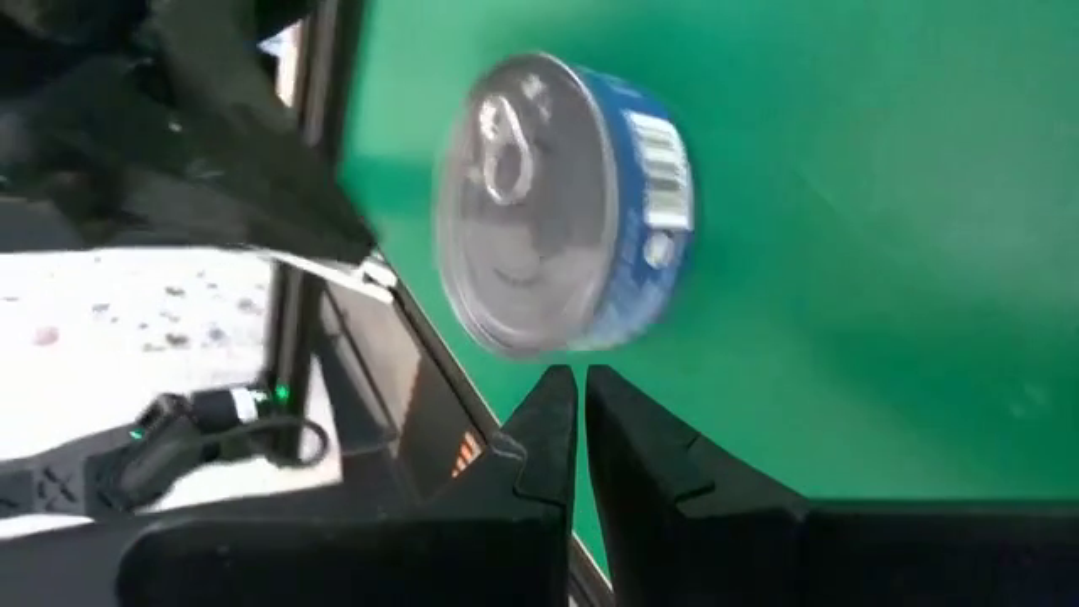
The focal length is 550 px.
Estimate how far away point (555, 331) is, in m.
0.142
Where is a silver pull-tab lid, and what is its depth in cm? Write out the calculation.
Location: (509, 196)
Endpoints: (527, 56), (527, 351)
Size in pixels = 351 - 56 = 295 px
Physical size: about 7.9 cm
Distance = focal length * physical size / size in pixels = 550 * 7.9 / 295 = 14.7 cm
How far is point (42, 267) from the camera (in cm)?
258.4
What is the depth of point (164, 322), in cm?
262.1
